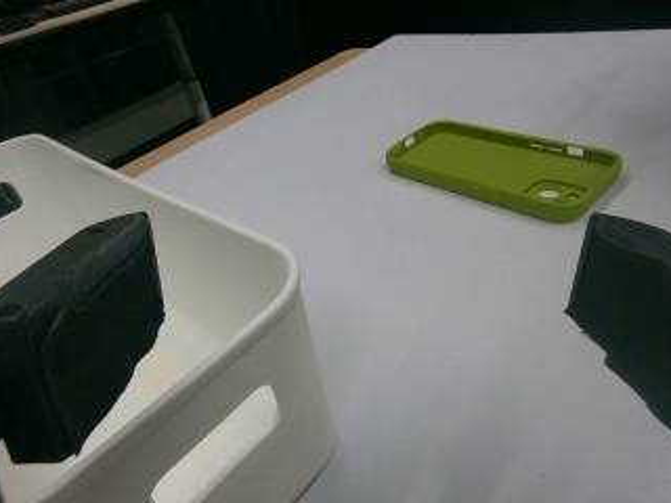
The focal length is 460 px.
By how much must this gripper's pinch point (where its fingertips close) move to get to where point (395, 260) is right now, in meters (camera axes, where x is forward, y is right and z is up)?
(0.167, 0.027, -0.004)

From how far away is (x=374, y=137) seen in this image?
16.57 inches

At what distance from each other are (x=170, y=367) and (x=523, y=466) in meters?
0.17

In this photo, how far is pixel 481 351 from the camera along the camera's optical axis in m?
0.21

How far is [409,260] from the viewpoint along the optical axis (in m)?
0.28

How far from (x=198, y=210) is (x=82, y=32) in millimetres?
1138

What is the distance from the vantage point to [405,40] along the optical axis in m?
0.65

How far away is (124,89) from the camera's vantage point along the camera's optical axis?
1.93 m

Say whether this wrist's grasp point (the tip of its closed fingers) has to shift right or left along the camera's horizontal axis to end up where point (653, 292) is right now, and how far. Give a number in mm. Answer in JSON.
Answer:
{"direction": "right", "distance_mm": 40}

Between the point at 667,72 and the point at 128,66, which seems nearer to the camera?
the point at 667,72

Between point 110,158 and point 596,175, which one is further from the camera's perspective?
point 110,158

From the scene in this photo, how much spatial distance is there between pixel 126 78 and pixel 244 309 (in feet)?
6.80

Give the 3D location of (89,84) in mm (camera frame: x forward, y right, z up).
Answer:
(1821, -993, 672)

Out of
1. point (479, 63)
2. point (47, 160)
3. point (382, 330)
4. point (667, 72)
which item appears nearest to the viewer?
point (382, 330)

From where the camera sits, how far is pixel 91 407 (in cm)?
7.0

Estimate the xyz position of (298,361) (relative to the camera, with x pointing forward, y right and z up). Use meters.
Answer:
(0.140, -0.011, -0.034)

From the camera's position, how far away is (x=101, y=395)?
0.07m

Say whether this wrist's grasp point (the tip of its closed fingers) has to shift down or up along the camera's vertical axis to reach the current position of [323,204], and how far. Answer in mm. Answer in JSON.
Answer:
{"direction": "up", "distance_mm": 38}

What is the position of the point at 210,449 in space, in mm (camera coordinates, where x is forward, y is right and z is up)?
(202, -56, -89)

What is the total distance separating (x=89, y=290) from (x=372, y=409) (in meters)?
0.15

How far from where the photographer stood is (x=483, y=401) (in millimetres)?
194

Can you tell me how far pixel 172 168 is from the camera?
45.2 centimetres

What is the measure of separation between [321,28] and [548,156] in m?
1.39

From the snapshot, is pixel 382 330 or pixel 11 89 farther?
pixel 11 89

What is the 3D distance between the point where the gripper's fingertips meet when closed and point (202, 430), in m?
0.06

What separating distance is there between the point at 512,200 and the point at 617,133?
0.13 meters

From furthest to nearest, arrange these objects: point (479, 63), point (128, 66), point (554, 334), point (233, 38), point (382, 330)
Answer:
point (233, 38) > point (128, 66) > point (479, 63) > point (382, 330) > point (554, 334)
